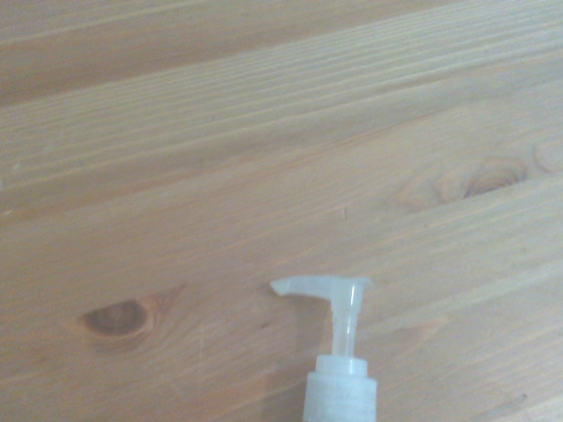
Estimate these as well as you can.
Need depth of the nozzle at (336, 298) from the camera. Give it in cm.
22.6
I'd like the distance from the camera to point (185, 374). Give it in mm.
223
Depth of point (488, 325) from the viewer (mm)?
239
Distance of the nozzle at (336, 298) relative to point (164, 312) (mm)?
74
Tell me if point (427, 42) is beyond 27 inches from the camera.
No
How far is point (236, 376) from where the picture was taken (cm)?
22.4
